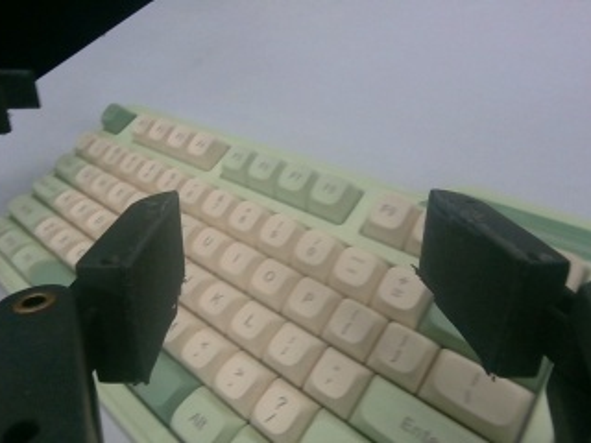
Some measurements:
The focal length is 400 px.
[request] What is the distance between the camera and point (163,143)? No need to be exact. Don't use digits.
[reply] twenty-three centimetres
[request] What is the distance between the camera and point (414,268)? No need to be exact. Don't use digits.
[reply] fifteen centimetres
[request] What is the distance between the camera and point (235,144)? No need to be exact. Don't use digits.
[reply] twenty-two centimetres
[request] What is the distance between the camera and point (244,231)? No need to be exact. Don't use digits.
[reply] eighteen centimetres
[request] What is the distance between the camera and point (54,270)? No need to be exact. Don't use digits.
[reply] twenty centimetres
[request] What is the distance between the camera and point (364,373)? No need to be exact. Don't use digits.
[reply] thirteen centimetres
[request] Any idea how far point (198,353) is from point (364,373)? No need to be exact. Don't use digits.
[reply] six centimetres
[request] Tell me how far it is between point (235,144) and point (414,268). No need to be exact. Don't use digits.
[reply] twelve centimetres
